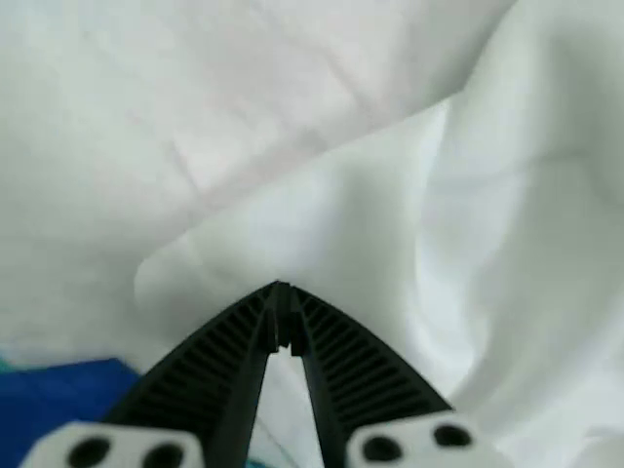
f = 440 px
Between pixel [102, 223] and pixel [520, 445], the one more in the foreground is pixel [102, 223].
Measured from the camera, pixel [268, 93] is 10.8 cm away.
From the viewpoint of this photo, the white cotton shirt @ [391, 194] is 11.8 cm away.
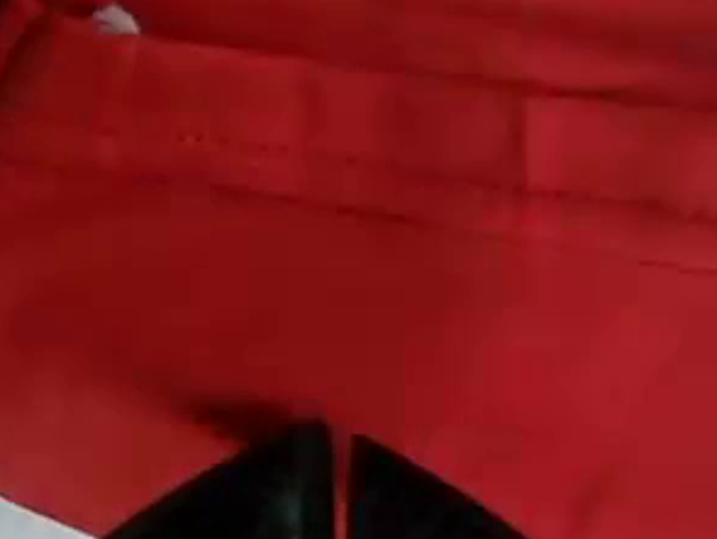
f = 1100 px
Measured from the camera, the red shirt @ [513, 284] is 14.2 cm away.
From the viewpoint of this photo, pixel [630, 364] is 14.6 cm away.
